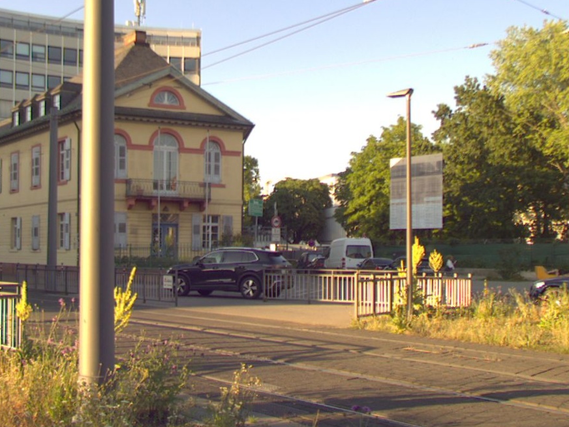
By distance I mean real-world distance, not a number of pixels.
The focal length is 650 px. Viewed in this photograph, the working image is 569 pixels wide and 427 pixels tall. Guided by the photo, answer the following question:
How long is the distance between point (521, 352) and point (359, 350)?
2396 millimetres

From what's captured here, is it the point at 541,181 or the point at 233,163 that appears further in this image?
the point at 541,181

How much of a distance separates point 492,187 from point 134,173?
115 ft

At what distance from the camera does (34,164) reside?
38304mm

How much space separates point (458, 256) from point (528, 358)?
4374cm

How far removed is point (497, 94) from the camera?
205 feet

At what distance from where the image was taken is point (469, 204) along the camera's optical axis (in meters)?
61.1

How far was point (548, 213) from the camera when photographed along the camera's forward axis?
59.9 meters

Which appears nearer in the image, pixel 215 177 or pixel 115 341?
pixel 115 341

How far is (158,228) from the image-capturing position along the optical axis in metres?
36.1

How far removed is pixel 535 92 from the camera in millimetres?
55130

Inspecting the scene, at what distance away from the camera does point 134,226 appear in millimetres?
35229

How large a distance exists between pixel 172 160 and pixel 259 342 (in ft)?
106

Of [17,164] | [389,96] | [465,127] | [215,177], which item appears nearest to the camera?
[389,96]

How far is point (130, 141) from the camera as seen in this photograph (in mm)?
35336

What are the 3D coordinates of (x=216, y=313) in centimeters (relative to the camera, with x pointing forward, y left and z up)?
(1564, 166, -236)

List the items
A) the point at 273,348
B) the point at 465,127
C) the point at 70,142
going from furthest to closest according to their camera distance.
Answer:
1. the point at 465,127
2. the point at 70,142
3. the point at 273,348

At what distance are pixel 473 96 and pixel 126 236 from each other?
40.9m

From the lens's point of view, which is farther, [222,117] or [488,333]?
[222,117]

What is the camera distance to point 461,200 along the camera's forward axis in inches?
2413

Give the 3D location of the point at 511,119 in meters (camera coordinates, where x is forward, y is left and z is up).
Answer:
(61.55, -20.03, 8.08)

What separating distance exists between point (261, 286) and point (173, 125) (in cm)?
1824

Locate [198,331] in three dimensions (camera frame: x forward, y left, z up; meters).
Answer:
(12.13, 1.64, -2.17)
